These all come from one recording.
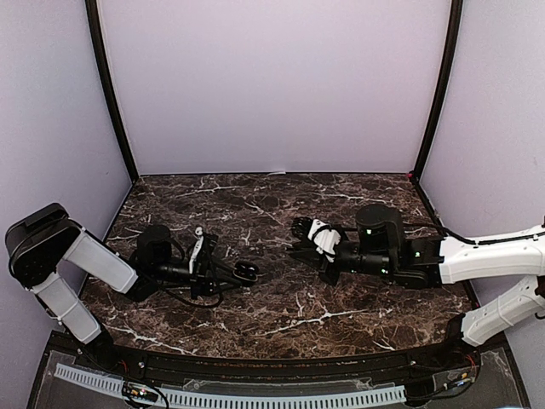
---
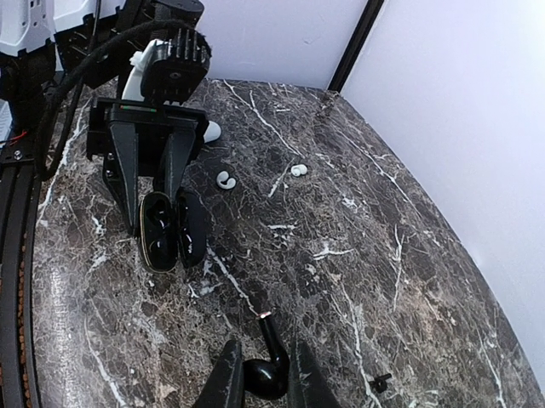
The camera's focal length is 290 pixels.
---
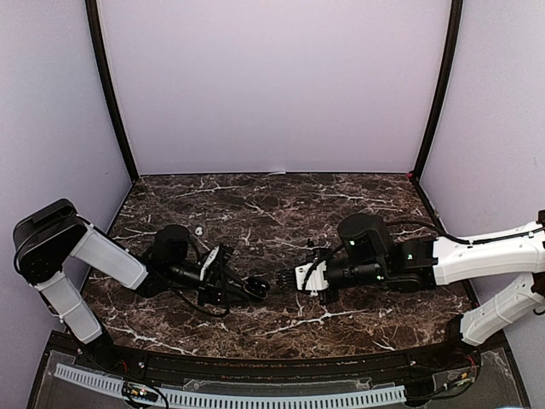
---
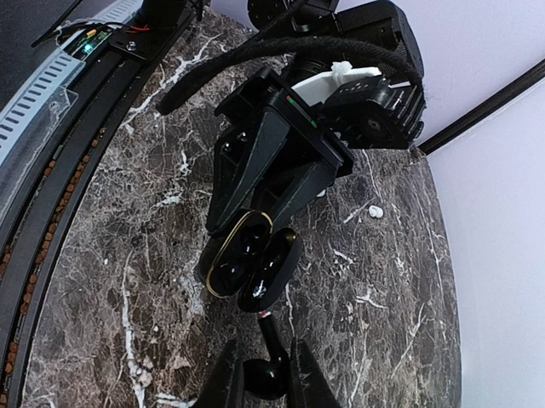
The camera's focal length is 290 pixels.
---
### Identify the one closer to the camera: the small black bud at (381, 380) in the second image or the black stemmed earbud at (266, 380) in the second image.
the black stemmed earbud

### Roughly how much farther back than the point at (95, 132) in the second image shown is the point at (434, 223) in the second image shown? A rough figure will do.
12 inches

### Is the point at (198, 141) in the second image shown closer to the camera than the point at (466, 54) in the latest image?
yes

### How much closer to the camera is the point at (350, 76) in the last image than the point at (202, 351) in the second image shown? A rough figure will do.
4 inches

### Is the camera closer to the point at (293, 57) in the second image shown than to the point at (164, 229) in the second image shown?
no

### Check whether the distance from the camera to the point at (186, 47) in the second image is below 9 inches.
yes

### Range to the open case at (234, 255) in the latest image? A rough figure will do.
6 inches

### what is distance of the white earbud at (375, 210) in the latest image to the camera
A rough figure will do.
18 inches

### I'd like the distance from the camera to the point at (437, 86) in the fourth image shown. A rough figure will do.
25 inches

